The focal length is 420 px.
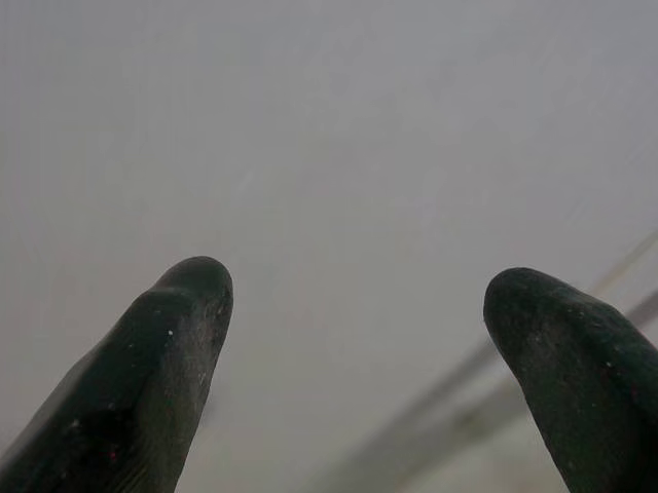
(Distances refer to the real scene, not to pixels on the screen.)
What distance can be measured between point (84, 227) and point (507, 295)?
0.515 ft

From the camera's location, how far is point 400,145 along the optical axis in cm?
15.1

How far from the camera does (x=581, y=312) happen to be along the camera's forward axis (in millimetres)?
73

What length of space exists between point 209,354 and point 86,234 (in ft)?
0.370

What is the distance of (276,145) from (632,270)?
0.180 m

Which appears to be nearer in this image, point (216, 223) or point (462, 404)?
point (216, 223)

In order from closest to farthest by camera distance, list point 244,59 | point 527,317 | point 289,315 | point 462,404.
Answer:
point 527,317 → point 244,59 → point 289,315 → point 462,404

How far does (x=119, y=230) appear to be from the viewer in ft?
0.551

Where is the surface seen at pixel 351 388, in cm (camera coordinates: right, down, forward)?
(1.1, 9.2, 26.5)

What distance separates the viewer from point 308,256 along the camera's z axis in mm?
184

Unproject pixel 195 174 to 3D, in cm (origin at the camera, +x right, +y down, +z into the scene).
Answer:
(-5.1, -2.6, 15.4)

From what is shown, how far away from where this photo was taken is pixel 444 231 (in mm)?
180

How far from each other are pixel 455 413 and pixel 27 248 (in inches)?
10.95

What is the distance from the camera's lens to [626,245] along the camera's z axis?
0.190 m

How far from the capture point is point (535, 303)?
85 mm

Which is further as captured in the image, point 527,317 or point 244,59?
point 244,59

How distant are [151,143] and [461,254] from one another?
0.441 feet

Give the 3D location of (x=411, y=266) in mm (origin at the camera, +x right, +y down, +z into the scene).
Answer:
(36, 10, 192)

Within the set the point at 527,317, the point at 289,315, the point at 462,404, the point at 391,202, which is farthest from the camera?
the point at 462,404

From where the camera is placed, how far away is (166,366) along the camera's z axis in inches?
2.49

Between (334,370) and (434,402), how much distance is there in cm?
8.6

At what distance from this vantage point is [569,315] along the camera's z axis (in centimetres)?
7.4

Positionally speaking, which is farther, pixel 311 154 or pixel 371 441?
pixel 371 441
